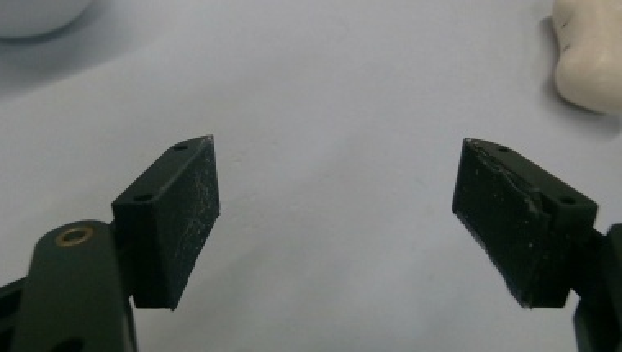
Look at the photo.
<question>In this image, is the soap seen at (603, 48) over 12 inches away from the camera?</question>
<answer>no</answer>
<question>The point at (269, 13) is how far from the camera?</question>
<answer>21.0 centimetres</answer>
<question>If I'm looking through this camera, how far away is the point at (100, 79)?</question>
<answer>17.7 centimetres</answer>
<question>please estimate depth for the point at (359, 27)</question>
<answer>21.6 centimetres</answer>
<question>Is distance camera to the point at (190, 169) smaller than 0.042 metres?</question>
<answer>no</answer>
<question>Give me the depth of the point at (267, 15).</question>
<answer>21.0 centimetres</answer>
